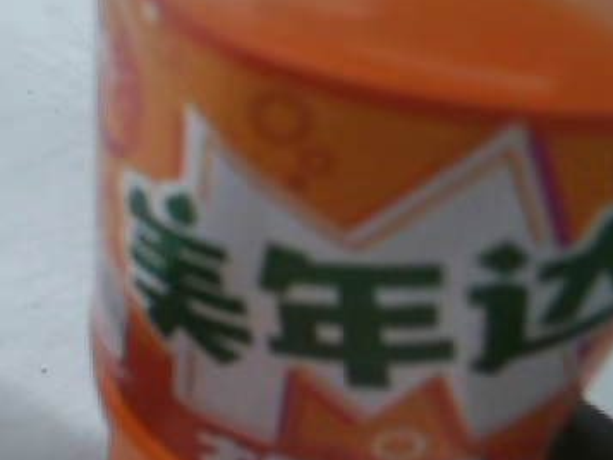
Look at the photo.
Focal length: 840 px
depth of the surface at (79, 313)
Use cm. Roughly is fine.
24 cm
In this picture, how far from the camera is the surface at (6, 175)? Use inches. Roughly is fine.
11 in
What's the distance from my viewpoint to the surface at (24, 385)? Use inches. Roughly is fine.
9 in
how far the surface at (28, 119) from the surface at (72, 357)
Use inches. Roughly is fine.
4 in
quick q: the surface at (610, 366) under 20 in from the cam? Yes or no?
yes
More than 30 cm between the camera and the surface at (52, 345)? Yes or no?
no
